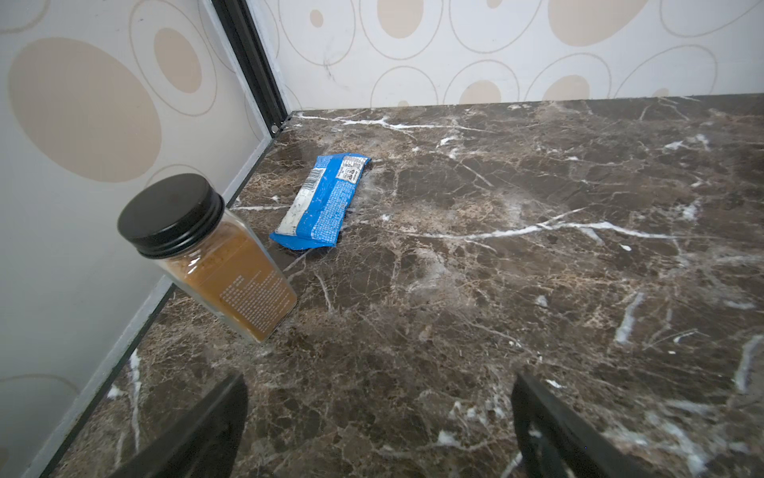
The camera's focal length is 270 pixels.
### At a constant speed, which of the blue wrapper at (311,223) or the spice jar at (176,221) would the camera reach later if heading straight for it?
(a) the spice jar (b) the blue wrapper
b

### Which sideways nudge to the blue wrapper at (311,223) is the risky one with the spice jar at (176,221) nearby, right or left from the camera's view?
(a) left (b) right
a

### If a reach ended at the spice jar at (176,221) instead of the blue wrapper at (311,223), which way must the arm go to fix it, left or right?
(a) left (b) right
b

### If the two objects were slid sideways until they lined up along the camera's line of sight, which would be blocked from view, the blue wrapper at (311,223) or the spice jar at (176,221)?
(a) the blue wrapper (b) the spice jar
a

